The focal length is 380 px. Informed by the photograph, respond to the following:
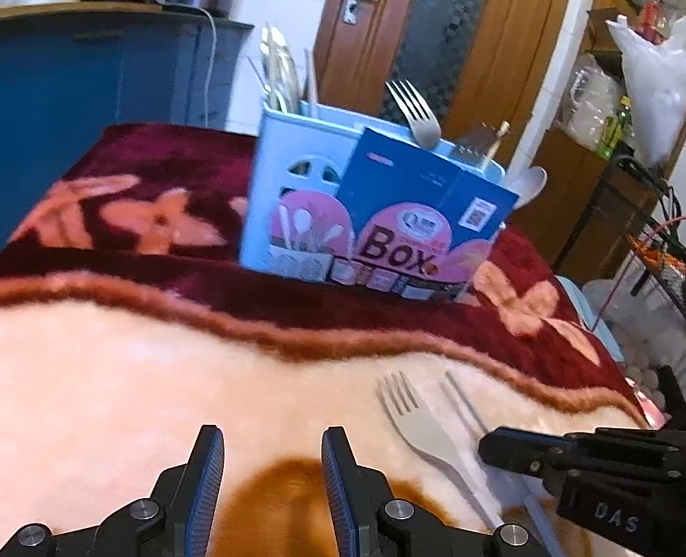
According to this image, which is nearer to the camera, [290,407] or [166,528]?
[166,528]

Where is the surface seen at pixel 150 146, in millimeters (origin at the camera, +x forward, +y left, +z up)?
(388, 214, 162)

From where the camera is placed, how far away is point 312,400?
0.600 ft

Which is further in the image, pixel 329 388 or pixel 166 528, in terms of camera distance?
pixel 329 388

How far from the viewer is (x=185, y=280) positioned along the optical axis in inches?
8.86

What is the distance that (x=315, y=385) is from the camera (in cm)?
19.0

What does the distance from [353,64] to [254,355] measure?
1408mm

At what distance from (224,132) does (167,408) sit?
438 millimetres

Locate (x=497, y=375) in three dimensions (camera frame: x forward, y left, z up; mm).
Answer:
(247, -110, -63)

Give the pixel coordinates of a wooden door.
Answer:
(440, 6)

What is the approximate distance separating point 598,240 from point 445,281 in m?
0.679

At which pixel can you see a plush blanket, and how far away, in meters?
(86, 384), 0.145 meters

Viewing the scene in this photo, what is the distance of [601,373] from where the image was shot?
0.307 meters

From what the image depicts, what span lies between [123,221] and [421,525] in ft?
0.957

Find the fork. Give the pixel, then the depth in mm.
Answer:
(421, 434), 185 mm

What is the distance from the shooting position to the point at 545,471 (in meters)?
0.138

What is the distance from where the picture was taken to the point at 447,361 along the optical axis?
240 mm

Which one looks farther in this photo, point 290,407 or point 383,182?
point 383,182

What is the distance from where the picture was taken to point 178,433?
0.474 feet

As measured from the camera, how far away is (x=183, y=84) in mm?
1002
